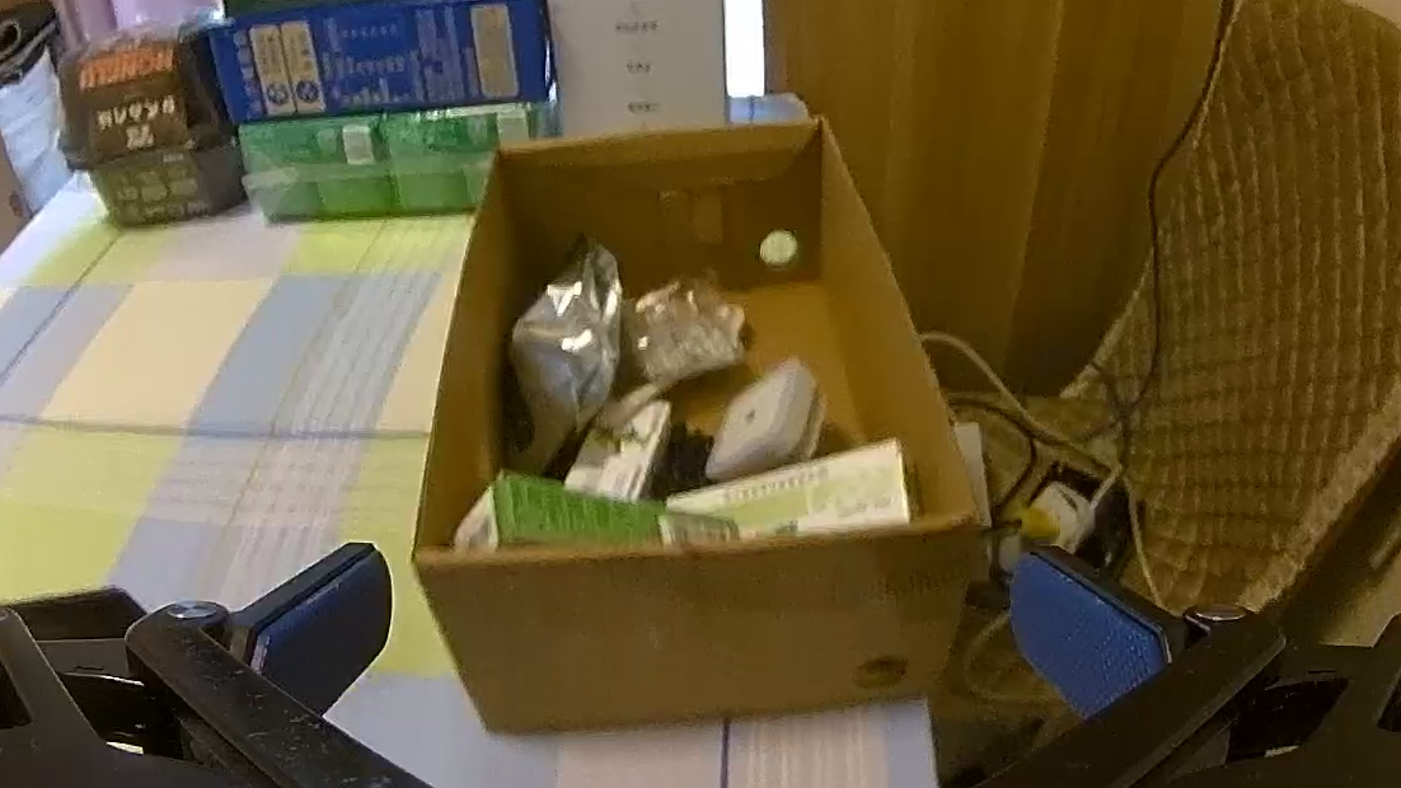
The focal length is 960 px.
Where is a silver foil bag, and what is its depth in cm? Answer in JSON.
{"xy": [566, 343], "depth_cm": 55.1}
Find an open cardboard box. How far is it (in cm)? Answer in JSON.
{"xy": [706, 617], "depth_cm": 35.6}
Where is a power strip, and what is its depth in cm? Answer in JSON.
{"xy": [1055, 502], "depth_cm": 82.6}
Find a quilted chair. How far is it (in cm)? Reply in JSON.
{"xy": [1291, 273], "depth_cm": 69.6}
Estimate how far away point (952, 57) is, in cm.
89.5
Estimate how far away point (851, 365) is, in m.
0.576
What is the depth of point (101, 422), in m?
0.582
